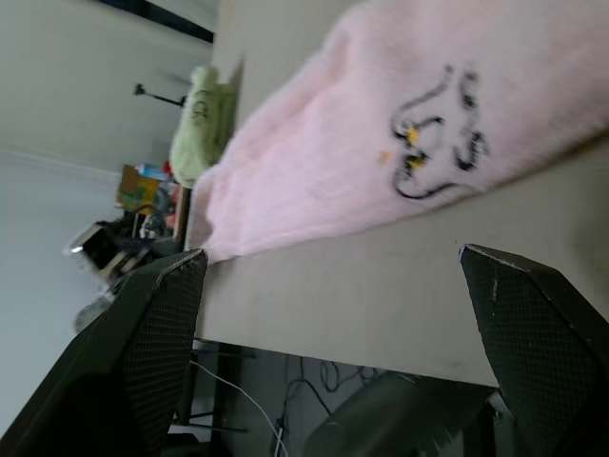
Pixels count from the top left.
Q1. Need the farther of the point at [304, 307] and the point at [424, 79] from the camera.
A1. The point at [304, 307], by depth.

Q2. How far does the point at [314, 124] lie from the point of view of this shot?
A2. I'd estimate 247 millimetres.

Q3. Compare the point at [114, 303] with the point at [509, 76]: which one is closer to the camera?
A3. The point at [114, 303], by the look of it.

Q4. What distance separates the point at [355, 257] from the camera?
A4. 205 millimetres or so.

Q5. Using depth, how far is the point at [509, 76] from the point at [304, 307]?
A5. Best guess: 179 millimetres.

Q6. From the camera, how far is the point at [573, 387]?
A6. About 60 millimetres.

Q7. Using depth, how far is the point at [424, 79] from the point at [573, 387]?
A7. Approximately 135 millimetres.

